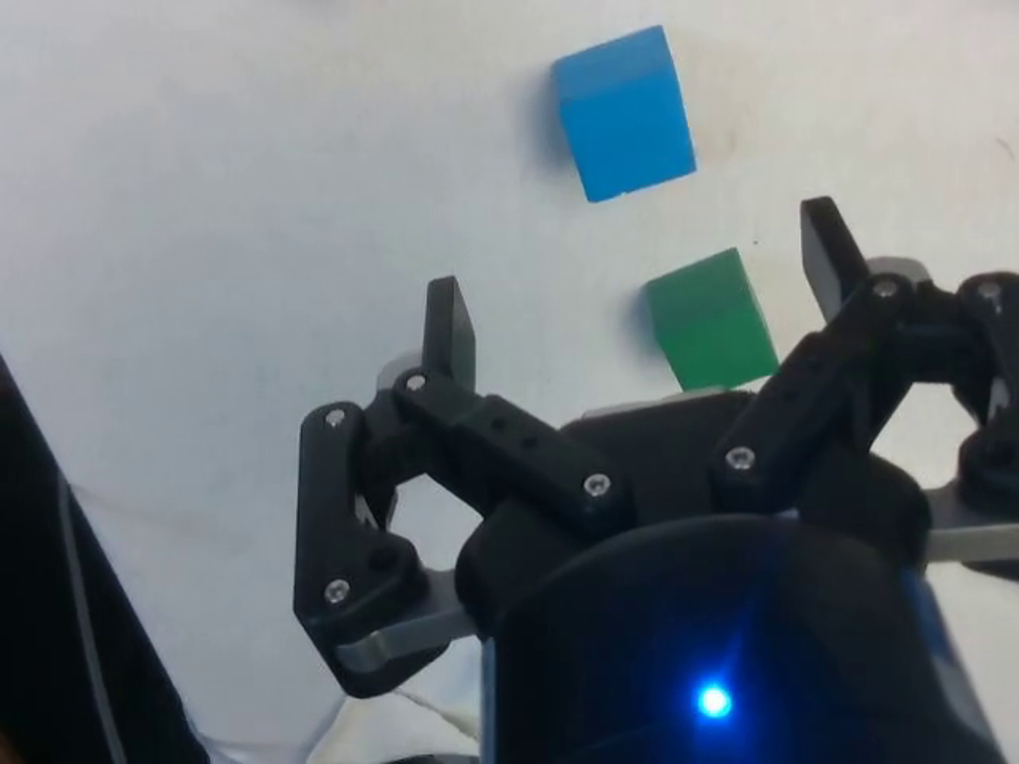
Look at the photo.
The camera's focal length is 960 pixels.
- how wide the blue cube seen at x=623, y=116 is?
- ~0.049 metres
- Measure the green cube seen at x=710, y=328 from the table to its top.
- ~0.058 metres
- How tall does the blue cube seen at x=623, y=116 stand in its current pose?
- ~0.054 metres
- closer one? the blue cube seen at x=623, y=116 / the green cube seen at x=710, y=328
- The blue cube
